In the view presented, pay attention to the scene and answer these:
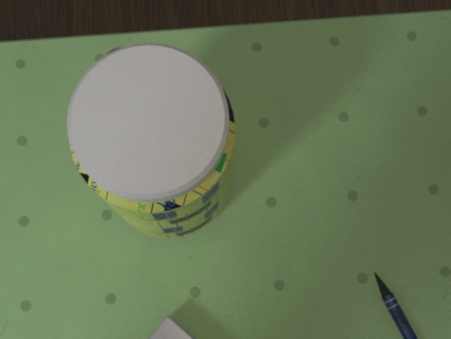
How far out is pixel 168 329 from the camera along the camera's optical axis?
40.1cm

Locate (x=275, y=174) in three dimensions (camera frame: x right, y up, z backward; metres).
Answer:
(0.032, -0.003, -0.444)

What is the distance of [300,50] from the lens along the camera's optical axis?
461 mm

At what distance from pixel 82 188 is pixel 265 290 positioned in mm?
134

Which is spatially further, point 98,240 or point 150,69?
point 98,240

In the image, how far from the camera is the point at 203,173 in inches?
11.71

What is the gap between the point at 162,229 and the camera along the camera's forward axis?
37.9cm

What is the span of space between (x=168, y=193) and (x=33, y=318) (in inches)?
7.06

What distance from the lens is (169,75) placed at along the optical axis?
305mm

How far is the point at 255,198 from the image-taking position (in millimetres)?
441

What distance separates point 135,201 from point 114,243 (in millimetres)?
136

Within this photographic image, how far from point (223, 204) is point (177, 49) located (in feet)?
0.479

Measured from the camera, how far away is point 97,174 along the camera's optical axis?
0.296m

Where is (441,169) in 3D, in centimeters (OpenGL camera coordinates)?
(14.1, 0.0, -44.6)

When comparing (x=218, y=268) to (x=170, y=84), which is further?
(x=218, y=268)

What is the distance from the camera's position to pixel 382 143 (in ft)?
1.473

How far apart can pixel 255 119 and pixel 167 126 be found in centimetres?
15.8

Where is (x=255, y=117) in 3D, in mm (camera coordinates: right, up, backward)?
(20, 34, -451)

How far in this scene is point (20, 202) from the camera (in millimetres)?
438

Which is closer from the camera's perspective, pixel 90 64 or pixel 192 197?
pixel 192 197
